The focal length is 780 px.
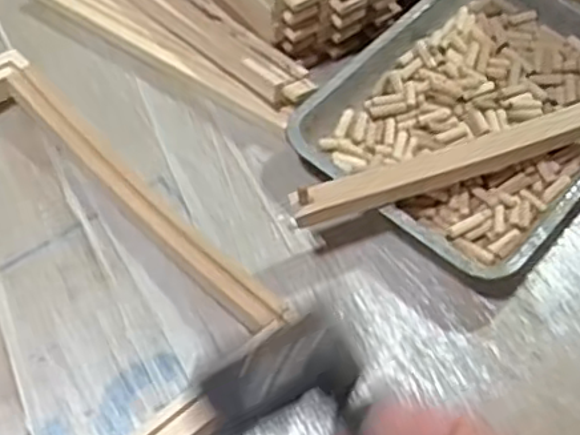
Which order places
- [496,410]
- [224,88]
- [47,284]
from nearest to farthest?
[496,410]
[47,284]
[224,88]

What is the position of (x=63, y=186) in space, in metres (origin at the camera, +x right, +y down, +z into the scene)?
(-0.244, -0.033, 0.863)

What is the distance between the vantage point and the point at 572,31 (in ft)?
3.027

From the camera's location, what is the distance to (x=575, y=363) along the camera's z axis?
739 millimetres

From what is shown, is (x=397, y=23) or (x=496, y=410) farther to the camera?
(x=397, y=23)

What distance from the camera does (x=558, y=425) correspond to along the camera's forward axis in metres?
0.710

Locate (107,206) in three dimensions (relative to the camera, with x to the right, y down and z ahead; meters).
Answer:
(-0.193, -0.011, 0.842)

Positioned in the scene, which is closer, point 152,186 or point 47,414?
point 47,414

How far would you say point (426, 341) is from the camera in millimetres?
757

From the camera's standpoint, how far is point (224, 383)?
379 mm

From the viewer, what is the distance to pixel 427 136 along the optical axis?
0.860m

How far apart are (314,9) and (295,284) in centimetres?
31.2

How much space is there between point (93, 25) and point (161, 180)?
22.4 cm

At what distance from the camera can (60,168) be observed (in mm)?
875

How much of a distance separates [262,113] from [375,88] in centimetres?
13.2

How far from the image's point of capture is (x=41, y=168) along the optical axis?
2.873ft

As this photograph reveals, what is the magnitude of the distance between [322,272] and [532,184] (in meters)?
0.243

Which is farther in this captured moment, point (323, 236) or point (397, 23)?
point (397, 23)

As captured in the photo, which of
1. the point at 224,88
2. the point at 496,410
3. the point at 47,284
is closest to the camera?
the point at 496,410

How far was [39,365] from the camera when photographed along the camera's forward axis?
2.486ft

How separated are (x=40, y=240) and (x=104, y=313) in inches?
4.54

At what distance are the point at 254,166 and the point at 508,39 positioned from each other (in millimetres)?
343

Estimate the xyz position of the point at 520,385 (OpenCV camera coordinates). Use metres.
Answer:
(0.222, 0.161, 0.729)
